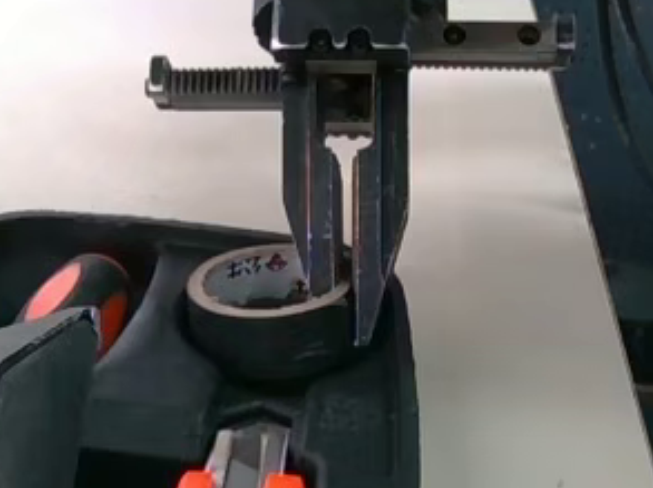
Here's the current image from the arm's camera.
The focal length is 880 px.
The tape roll located at (257, 324) has a width of 4.3 cm.
The tape roll located at (257, 324) is at a depth of 22.2 cm.
